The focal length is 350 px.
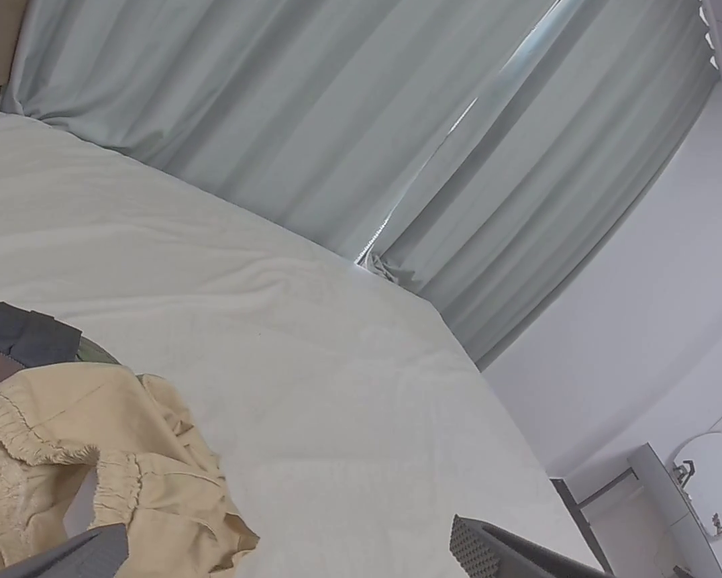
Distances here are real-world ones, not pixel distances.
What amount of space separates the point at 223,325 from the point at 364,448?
12.92 inches

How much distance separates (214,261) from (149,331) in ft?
1.062

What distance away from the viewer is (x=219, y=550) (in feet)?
0.589

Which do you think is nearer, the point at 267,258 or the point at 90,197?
the point at 90,197

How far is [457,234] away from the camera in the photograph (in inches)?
64.94

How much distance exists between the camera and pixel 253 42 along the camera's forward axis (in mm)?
947

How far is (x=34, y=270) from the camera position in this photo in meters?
0.363

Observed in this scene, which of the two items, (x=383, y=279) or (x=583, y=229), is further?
(x=583, y=229)

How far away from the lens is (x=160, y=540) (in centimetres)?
14.9

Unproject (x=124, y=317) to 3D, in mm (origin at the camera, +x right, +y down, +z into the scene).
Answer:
(-336, 30, 426)

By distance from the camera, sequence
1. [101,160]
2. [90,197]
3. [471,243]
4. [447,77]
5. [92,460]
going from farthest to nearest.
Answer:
1. [471,243]
2. [447,77]
3. [101,160]
4. [90,197]
5. [92,460]

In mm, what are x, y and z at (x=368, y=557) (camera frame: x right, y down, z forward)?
(26, 352, 383)

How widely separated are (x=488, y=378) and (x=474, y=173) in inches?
57.18

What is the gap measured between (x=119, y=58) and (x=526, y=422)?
2.659 m

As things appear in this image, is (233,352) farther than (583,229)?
No

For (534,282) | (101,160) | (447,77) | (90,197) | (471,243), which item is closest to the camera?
(90,197)

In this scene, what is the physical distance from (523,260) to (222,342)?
5.850ft

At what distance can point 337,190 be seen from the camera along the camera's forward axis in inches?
52.60

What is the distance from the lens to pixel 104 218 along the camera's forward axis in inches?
22.85

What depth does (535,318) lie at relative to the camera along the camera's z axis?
2.234 meters

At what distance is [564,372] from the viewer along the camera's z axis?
2042 millimetres

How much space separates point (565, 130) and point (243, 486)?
1.878m

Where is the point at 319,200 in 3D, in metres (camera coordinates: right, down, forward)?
(-0.152, -0.340, 1.332)
